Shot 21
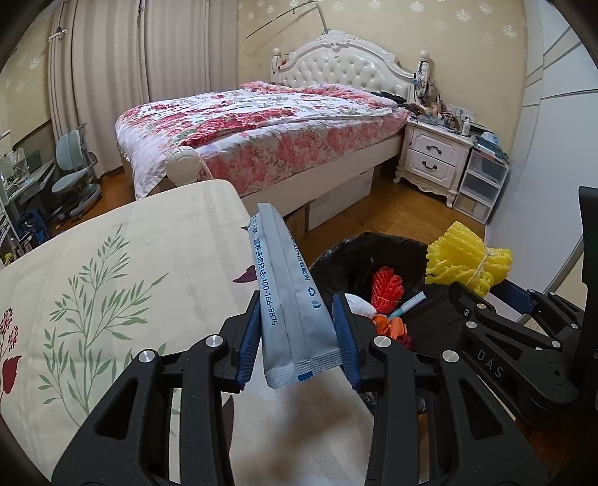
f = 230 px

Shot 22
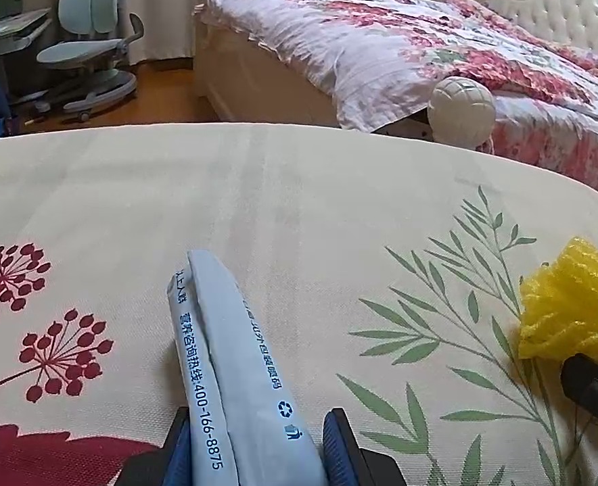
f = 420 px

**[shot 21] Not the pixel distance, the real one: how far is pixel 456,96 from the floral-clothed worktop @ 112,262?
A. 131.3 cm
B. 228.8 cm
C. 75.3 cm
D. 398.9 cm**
B

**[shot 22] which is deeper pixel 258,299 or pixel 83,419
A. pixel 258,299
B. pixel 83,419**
A

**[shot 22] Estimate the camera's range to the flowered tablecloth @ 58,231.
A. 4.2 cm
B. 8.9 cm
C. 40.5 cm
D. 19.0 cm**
D

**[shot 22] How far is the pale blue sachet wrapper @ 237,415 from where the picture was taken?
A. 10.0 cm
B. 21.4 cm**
A

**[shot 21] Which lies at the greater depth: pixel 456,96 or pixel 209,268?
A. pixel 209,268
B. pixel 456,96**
B

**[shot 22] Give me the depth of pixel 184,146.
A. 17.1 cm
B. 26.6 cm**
B

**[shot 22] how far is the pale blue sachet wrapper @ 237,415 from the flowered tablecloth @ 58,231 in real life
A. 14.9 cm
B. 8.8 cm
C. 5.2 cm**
A

